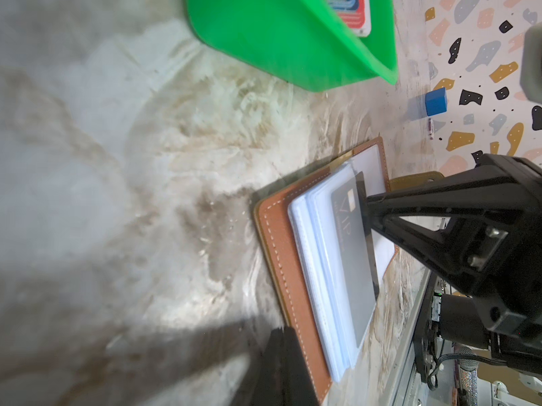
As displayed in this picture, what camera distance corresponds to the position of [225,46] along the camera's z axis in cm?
8.0

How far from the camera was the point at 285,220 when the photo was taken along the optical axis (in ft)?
0.32

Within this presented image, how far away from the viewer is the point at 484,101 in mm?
479

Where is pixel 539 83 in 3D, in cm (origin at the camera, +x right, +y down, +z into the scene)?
(13.6, -5.7, 11.0)

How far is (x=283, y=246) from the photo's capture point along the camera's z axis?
9.5 cm

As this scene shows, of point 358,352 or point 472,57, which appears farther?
point 472,57

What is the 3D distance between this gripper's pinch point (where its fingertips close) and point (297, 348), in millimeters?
17

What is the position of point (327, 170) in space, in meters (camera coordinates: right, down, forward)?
(0.032, -0.017, 0.130)

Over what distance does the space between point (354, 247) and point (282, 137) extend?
0.07 m

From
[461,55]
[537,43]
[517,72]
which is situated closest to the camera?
[537,43]

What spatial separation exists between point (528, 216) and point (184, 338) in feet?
0.52

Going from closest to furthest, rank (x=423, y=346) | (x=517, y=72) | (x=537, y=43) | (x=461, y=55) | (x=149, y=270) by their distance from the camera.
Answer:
(x=149, y=270), (x=537, y=43), (x=423, y=346), (x=517, y=72), (x=461, y=55)

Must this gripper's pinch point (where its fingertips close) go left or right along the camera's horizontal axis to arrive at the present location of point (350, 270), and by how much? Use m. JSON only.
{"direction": "right", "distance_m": 0.039}

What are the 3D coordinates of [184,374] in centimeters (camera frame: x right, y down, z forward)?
(-2.6, 4.8, 6.8)

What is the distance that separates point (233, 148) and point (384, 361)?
0.715 ft

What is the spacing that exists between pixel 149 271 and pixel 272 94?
83 mm

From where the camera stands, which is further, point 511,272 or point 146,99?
point 511,272

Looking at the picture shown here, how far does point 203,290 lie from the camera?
7.4cm

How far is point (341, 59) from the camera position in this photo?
0.277 feet

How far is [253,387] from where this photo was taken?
3.41 inches

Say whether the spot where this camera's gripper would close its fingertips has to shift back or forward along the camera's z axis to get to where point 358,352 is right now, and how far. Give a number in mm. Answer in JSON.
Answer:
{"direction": "forward", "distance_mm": 31}

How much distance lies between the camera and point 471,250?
0.423ft

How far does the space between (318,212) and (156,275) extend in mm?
66

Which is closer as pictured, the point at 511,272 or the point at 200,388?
the point at 200,388

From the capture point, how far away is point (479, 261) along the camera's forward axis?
126 mm

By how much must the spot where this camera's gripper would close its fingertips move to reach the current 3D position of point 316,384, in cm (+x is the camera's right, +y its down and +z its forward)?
(1.7, 2.9, 1.3)

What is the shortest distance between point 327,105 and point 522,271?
0.455 feet
